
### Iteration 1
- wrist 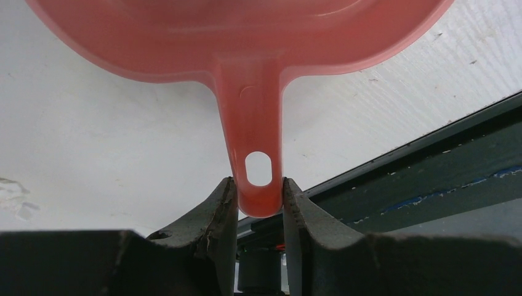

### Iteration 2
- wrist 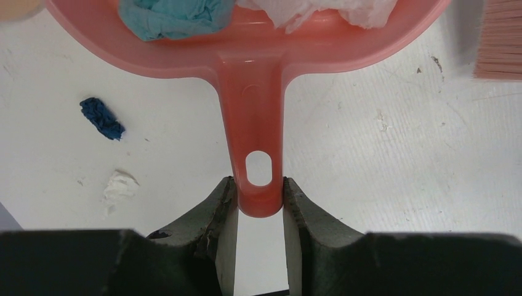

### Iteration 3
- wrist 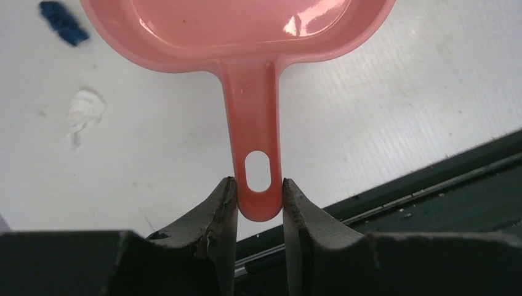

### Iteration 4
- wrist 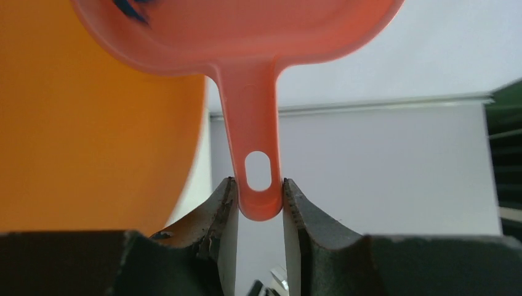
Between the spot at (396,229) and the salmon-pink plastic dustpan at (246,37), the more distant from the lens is the spot at (396,229).
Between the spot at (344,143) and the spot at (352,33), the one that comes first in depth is the spot at (352,33).
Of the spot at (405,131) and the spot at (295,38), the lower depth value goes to the spot at (295,38).
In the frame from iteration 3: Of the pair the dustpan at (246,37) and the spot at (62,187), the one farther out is the spot at (62,187).
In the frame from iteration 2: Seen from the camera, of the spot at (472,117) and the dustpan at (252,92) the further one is the spot at (472,117).
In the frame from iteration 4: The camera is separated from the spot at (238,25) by 11 cm.
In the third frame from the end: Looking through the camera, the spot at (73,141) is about 34 cm away.
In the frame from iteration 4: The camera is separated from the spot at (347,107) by 81 cm.
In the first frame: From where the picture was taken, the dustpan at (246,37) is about 10 cm away.
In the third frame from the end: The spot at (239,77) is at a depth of 10 cm.
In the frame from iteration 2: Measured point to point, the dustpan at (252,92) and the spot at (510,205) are 33 cm apart.
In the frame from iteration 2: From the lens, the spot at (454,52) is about 24 cm away.
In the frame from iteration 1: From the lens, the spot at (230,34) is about 10 cm away.
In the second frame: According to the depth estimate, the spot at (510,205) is 28 cm from the camera.
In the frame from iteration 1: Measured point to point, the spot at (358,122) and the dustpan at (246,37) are 10 cm apart.
